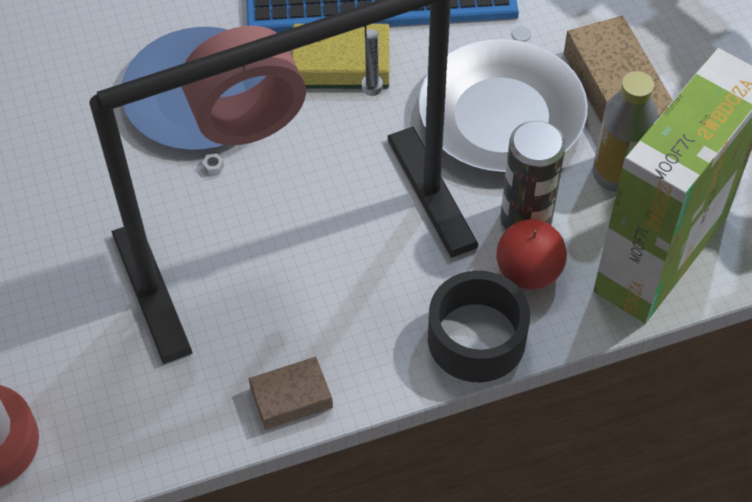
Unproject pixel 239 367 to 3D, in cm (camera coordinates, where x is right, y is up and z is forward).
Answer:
(-13.0, -11.1, 136.3)

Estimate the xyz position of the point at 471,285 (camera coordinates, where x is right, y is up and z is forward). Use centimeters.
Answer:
(9.2, -3.3, 136.7)

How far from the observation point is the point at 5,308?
1.399m

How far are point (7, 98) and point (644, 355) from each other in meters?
1.151

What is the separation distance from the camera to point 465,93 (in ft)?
5.035

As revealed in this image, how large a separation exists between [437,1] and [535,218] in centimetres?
28.1

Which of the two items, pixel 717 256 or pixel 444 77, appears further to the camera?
pixel 717 256

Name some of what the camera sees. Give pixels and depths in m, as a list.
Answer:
- box (291, 393): 1.324 m
- can (532, 173): 1.339 m

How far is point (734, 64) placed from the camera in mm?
1272

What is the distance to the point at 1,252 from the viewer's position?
143.5 cm

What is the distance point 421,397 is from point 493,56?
1.349 ft

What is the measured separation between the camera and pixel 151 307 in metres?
1.385

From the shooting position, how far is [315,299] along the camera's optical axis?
1403 millimetres

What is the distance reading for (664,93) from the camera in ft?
4.883

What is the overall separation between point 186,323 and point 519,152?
36.1 centimetres

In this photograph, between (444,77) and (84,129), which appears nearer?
(444,77)

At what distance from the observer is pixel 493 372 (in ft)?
4.399

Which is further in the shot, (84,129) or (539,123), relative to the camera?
(84,129)
